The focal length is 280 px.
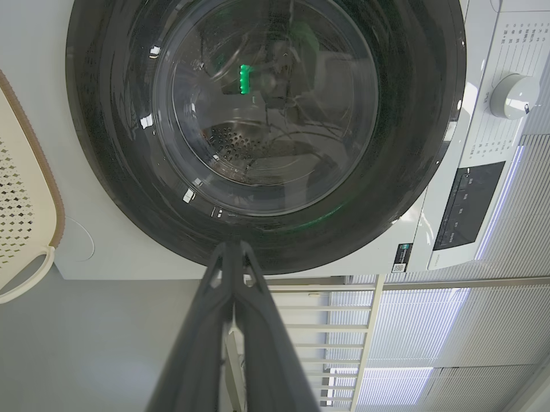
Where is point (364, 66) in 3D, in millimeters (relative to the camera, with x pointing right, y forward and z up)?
(104, 340, 165)

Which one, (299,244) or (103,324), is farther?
(103,324)

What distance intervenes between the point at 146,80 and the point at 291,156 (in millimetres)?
217

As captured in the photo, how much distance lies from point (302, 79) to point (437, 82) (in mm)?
151

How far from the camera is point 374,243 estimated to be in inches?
18.10

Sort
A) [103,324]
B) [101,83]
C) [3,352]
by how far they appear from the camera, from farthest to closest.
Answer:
[103,324] → [3,352] → [101,83]

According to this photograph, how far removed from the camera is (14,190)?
35.9cm

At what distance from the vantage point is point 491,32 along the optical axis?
1.062ft

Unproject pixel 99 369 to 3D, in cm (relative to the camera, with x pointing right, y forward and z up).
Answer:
(-42.7, 63.9, -40.2)

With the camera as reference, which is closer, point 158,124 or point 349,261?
point 158,124

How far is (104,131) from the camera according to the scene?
32.2cm

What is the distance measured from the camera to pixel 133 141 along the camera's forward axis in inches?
13.20

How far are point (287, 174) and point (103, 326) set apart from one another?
0.623 metres

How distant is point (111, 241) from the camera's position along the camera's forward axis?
0.455 metres

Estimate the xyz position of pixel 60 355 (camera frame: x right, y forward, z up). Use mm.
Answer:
(-431, 514, -303)

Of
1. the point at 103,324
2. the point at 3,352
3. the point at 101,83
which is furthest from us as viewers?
the point at 103,324

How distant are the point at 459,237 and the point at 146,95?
49.5 cm

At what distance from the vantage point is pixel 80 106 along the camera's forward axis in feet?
1.004

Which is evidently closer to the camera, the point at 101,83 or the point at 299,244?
the point at 101,83

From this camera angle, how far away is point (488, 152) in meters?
0.393

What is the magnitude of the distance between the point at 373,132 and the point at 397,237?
17.9cm

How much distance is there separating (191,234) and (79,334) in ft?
1.409

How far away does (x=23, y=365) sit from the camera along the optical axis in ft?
1.404
